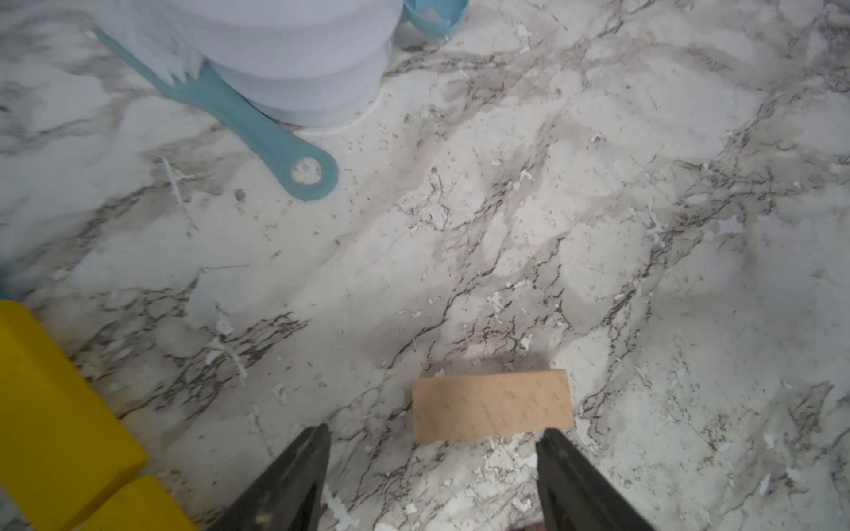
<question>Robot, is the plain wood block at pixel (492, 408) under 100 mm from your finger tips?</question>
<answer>Yes</answer>
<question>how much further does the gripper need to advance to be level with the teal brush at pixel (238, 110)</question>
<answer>The teal brush at pixel (238, 110): 125 mm.</answer>
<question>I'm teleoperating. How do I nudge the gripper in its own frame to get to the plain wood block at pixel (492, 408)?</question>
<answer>Move 29 mm right, 28 mm down and 34 mm forward.</answer>
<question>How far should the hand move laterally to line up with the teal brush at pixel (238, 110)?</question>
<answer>107 mm left, more or less.</answer>
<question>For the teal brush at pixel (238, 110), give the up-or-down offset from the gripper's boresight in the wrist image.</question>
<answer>Target offset 87 mm up.</answer>
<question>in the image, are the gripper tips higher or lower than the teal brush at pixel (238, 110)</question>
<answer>The gripper tips are lower in the image.</answer>
